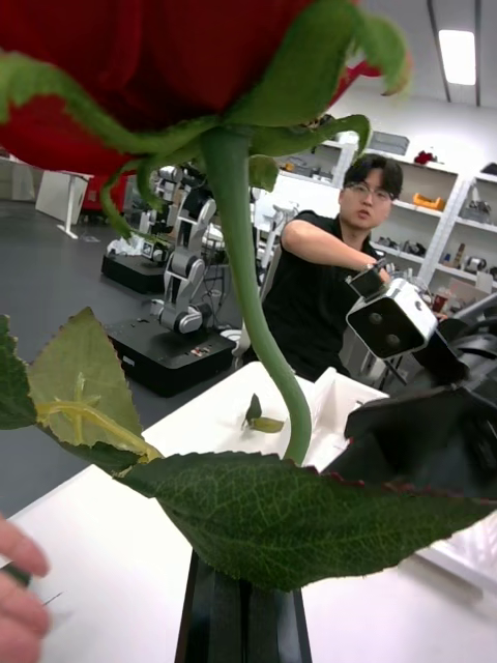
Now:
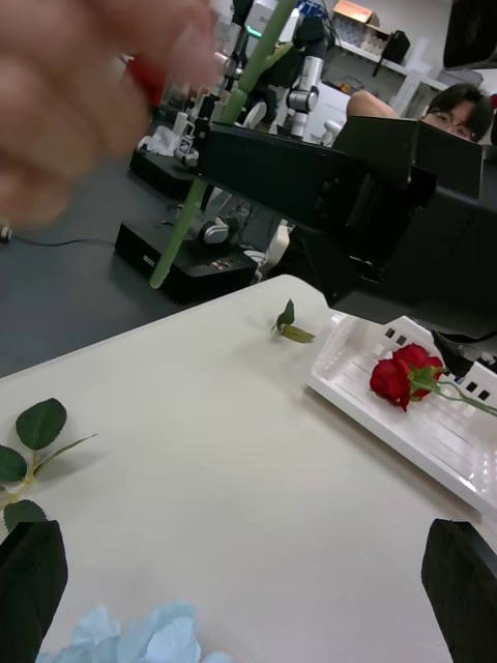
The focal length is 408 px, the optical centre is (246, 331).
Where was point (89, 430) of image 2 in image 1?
[57, 585]
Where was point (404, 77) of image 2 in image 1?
[340, 149]
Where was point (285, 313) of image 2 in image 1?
[251, 408]
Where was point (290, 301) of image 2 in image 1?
[254, 395]
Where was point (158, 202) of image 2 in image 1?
[133, 300]
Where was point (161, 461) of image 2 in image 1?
[134, 604]
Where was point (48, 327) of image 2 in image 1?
[33, 449]
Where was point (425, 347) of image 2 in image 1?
hidden
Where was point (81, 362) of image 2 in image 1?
[47, 508]
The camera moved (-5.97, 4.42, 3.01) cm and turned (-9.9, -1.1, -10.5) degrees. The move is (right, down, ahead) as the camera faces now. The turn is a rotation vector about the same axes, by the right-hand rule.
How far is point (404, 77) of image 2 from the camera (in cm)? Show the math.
Same point in image 1: (340, 149)
Lens distortion: too large to triangulate
Depth ≈ 515.6 cm
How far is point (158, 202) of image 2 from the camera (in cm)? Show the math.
Same point in image 1: (133, 300)
Lens distortion: small
Without the rotation = (133, 300) rotated by (9.9, 1.1, 10.5) degrees = (152, 208)
Parallax in x = 152 − 158 = -6 px, too small to triangulate
Depth ≈ 347.6 cm
